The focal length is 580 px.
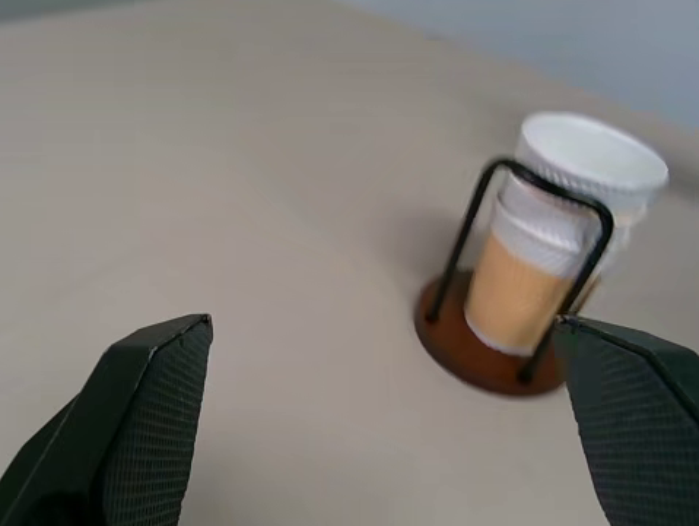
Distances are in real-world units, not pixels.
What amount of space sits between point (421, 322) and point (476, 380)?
49 mm

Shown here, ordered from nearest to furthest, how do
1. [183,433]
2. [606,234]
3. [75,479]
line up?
1. [75,479]
2. [183,433]
3. [606,234]

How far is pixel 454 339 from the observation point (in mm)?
326

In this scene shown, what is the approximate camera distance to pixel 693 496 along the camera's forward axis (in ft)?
0.22

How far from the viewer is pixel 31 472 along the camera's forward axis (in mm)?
57

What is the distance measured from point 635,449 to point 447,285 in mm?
254

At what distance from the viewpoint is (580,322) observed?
0.10 meters

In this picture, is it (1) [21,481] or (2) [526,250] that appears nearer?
(1) [21,481]

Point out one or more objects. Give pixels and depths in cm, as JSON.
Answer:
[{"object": "holder", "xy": [514, 364], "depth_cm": 31.7}]

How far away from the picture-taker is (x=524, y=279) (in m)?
0.28

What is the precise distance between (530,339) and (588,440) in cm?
22.1

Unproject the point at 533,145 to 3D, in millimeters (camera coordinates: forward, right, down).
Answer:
(276, 86, -55)

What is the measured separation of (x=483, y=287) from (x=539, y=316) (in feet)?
0.11

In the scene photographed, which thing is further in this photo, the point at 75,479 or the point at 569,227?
the point at 569,227

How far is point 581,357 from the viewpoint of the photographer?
0.10 metres

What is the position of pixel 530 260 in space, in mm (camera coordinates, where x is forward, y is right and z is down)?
(279, 86, -1)

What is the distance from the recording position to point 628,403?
0.264ft

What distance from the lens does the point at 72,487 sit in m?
0.06
